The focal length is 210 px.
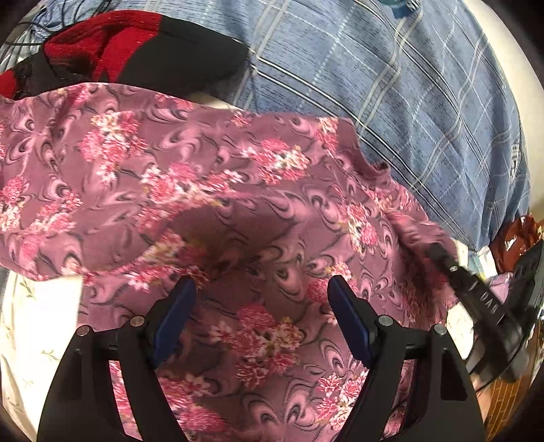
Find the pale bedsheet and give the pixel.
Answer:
[31,306]

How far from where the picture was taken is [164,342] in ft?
0.21

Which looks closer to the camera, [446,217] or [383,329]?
[383,329]

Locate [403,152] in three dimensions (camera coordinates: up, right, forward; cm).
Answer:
(12.7, 23.4, 28.6)

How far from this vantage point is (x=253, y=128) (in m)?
0.19

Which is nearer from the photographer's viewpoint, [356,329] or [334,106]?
[356,329]

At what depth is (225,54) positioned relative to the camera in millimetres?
165

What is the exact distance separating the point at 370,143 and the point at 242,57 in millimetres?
225

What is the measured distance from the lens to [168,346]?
2.64 inches

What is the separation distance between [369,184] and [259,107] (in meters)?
0.18

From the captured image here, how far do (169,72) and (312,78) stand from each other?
0.17 metres

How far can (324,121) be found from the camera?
24.2cm

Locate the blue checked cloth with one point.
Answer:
(391, 102)

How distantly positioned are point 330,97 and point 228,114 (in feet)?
0.48

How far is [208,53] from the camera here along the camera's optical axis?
0.15 meters

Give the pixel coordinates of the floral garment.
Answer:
[211, 204]

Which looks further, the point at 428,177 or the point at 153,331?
the point at 428,177

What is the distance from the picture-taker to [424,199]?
362mm

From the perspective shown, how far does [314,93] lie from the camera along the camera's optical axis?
0.23 m

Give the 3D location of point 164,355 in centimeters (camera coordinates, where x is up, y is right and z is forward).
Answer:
(-5.0, -3.9, 6.2)
